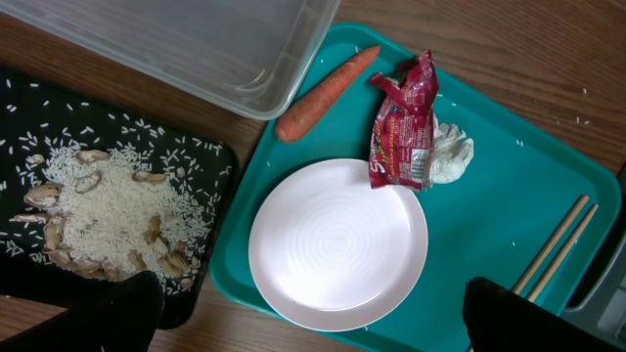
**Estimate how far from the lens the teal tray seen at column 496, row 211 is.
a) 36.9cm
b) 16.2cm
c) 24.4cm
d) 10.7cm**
a

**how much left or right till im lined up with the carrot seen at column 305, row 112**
0.7cm left

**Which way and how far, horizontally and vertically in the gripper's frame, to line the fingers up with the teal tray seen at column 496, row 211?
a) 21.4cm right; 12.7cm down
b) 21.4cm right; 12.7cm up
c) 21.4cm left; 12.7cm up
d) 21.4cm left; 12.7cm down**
a

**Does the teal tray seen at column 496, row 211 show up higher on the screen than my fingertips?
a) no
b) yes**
b

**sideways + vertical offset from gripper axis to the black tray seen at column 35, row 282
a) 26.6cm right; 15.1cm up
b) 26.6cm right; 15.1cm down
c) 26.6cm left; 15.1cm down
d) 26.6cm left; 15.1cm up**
c

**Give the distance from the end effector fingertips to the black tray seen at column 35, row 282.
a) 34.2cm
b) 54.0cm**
a

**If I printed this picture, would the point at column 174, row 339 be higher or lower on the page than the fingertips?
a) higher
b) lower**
b

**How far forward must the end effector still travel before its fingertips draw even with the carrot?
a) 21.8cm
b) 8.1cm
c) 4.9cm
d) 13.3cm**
a

